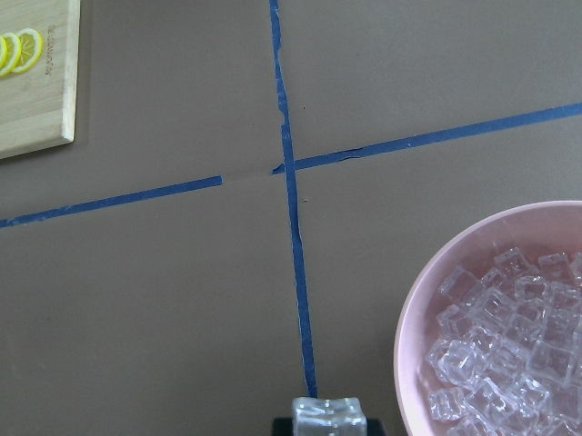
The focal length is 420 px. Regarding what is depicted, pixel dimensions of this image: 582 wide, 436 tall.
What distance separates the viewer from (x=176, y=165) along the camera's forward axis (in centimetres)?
45.2

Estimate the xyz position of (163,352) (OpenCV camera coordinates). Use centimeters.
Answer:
(-12.6, 13.3, 41.1)

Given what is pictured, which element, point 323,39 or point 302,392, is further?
point 323,39

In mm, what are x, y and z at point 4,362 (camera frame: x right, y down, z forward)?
(-317, 161, 460)

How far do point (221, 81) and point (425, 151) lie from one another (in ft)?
0.754

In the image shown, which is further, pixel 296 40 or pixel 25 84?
pixel 25 84

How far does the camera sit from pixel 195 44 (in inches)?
18.84

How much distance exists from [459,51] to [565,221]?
0.202 metres

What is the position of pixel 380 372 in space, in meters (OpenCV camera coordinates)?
(0.074, 0.131, 0.353)

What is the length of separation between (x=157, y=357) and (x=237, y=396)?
0.091m

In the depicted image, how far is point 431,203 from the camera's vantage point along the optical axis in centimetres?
37.2

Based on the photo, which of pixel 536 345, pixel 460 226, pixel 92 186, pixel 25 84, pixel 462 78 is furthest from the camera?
pixel 25 84

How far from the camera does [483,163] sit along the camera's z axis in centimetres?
36.7

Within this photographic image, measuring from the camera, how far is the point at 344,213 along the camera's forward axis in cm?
39.1

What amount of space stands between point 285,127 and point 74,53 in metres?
0.297

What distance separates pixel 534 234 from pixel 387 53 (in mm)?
224

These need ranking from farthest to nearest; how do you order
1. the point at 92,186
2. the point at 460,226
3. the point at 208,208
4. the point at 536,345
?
the point at 92,186 > the point at 208,208 > the point at 460,226 > the point at 536,345

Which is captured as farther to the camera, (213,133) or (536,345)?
(213,133)

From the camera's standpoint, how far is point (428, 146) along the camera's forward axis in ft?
1.256

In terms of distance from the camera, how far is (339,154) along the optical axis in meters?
0.404

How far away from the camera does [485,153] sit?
14.49 inches

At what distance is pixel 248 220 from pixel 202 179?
2.78 inches

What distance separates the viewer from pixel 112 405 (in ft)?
1.358
